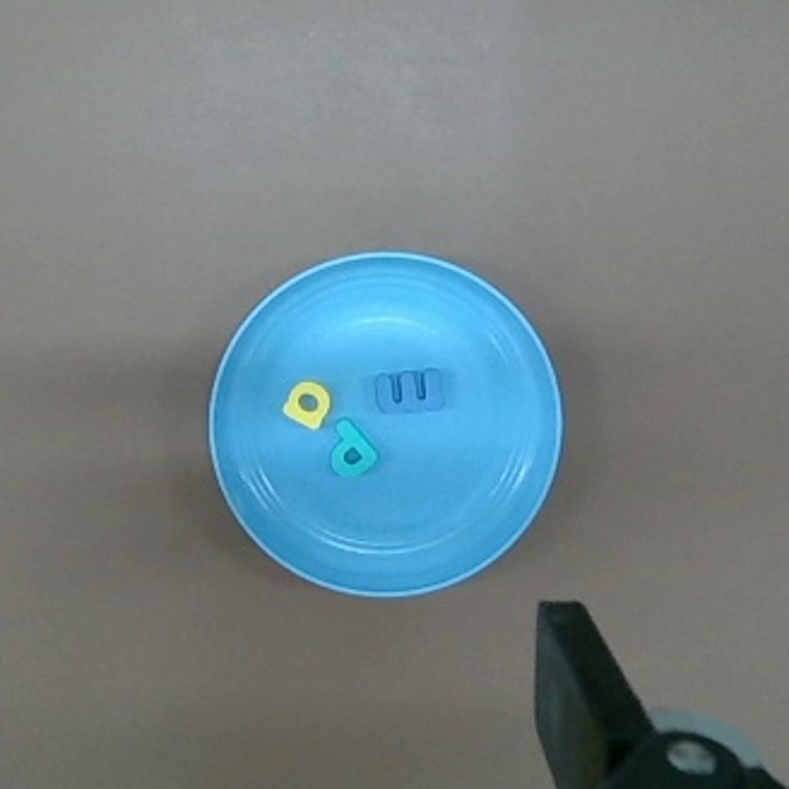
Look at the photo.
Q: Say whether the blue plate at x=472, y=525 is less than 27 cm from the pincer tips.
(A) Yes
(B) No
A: B
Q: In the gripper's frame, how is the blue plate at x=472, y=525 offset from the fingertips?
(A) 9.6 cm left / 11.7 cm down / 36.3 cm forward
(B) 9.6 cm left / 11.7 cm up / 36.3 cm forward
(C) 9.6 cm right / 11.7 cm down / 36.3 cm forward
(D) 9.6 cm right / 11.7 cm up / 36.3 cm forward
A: C
